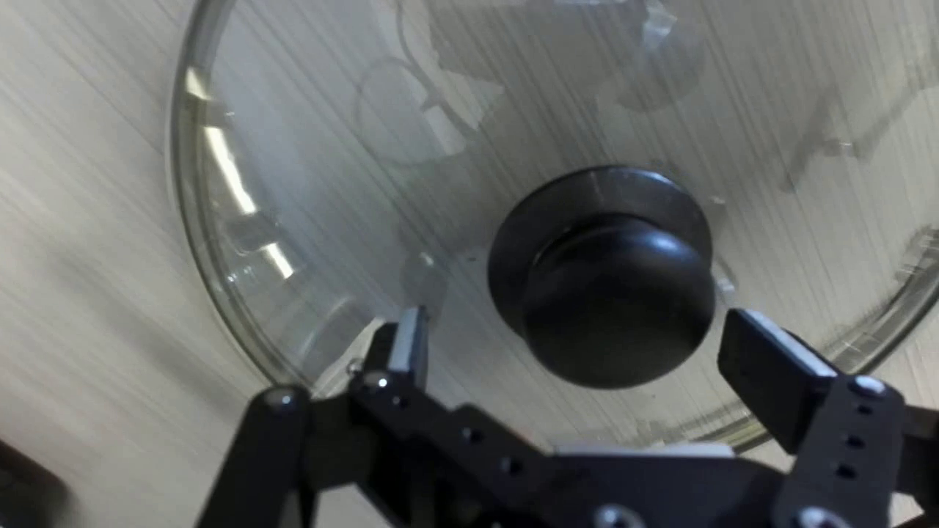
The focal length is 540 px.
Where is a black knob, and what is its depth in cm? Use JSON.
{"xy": [601, 284], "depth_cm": 14.3}
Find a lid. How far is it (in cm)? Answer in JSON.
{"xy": [379, 116], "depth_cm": 15.8}
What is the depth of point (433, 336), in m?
0.198
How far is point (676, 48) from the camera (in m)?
0.148
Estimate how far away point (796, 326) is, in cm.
19.5
